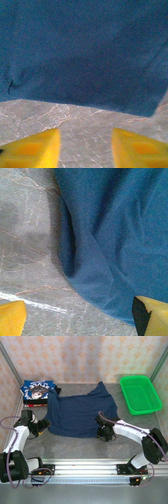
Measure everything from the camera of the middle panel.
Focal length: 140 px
Question: Depth of the navy t-shirt at [124, 238] from the viewer (cm)? Roughly is fine.
Answer: 21 centimeters

Question: I'm trying to tell which is farther from the camera, pixel [146, 205] or pixel [0, 275].
Answer: pixel [146, 205]

Question: Pixel [36, 279] closer than 22 centimeters to the lens?
Answer: yes

Question: How long would a straight line from the navy t-shirt at [124, 238] to pixel [90, 179] be (cm)? Roughly is fine.
Answer: 10 centimeters

Question: If you stretched a string from pixel [17, 264] straight to pixel [36, 279], how long would it be (cm)? Roughly is fine.
Answer: 3 centimeters

Question: Give me the depth of pixel [90, 179]. (in cm) Roughly is fine.
Answer: 16 centimeters

Question: Work out how far pixel [23, 297] is from the camera's viewpoint. (in cm) Roughly is fine.
Answer: 15 centimeters

Question: How far is pixel [17, 264] from where the picture was taken (cm)? Roughly is fine.
Answer: 14 centimeters

